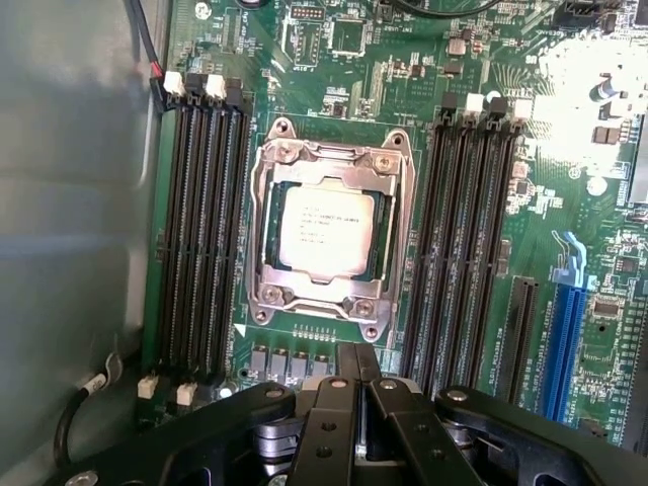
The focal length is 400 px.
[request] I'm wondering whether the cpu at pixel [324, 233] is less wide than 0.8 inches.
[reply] no
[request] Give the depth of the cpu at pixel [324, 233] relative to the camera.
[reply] It's about 19.1 centimeters away.
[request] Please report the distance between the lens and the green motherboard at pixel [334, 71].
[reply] That's 19.3 centimeters.
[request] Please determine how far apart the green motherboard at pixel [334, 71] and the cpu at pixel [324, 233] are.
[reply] I get 7.9 centimeters.
